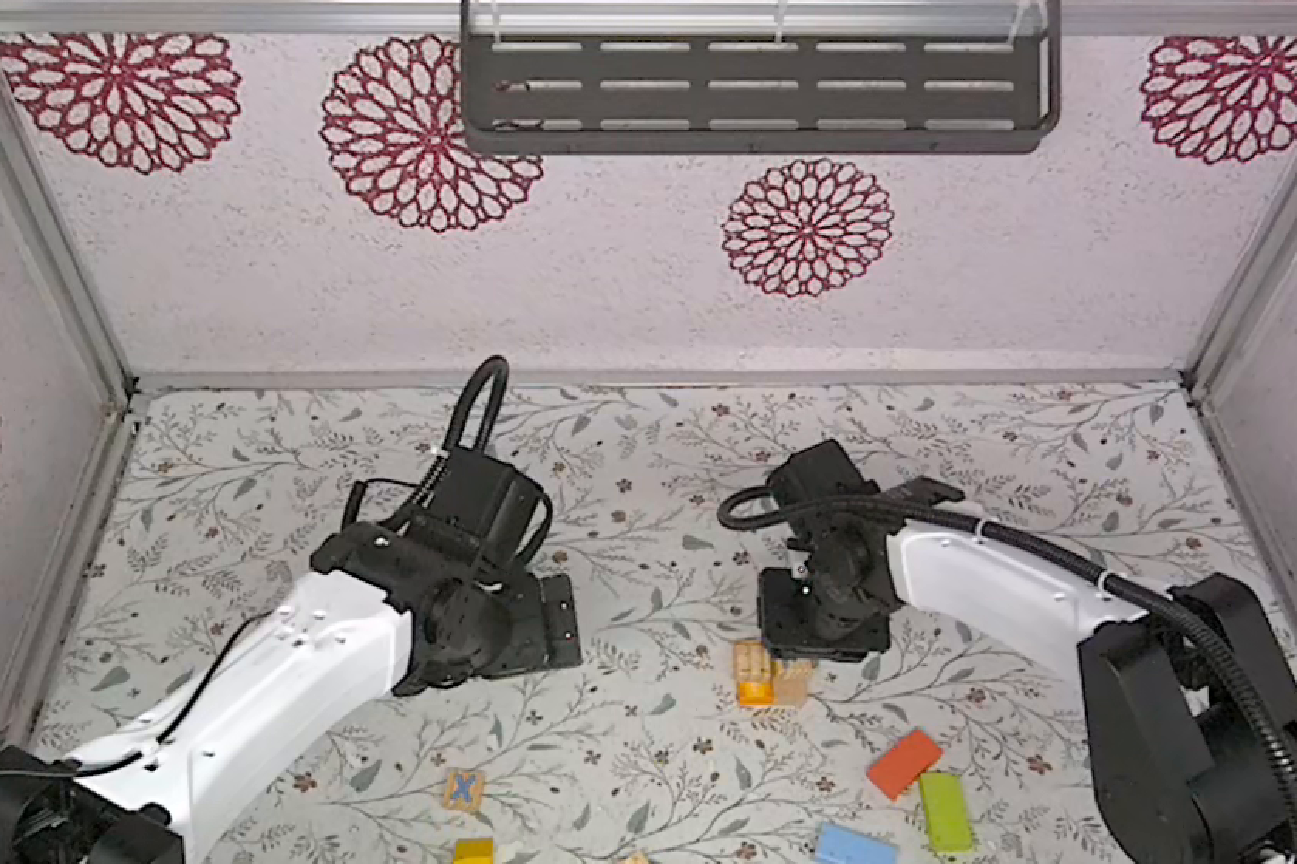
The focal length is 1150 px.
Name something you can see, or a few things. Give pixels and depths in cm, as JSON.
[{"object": "blue wood block", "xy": [840, 849], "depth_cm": 90.2}]
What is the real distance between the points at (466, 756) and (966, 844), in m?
0.410
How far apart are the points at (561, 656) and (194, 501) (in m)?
0.518
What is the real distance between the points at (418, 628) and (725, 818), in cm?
41.7
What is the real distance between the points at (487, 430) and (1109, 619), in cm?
42.8
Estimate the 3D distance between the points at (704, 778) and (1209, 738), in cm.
47.4
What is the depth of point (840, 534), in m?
0.752
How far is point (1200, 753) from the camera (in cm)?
53.9
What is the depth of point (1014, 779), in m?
0.952
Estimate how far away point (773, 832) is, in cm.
92.2
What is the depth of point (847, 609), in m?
0.828
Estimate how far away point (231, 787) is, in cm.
50.5
